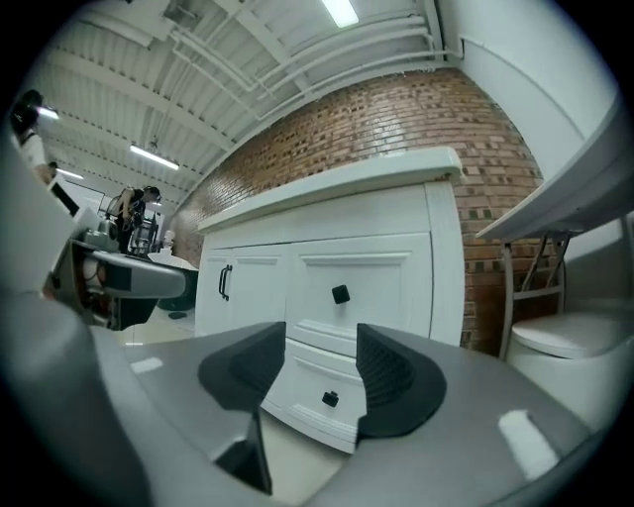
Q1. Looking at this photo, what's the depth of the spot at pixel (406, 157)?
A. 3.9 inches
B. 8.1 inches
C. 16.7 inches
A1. B.

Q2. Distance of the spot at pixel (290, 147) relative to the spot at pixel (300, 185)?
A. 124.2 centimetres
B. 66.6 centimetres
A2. A.

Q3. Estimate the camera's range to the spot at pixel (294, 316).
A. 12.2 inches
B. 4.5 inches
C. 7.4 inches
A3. A.

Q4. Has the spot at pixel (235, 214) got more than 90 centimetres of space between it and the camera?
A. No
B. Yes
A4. A.

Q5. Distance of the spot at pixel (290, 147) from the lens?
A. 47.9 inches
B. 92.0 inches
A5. A.

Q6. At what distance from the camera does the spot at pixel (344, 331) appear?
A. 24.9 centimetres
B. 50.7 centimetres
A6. A.

